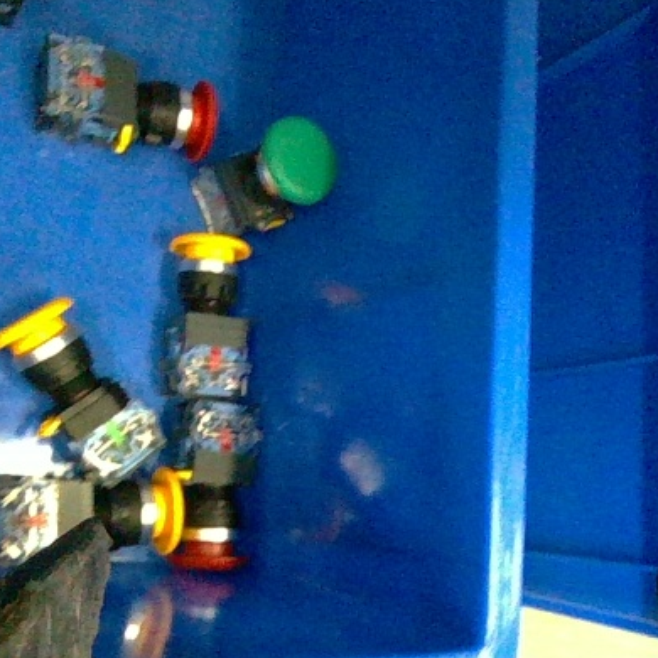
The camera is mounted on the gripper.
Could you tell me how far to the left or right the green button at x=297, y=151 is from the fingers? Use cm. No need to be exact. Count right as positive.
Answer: -2
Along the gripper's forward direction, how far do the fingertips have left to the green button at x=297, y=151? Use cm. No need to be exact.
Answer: 24
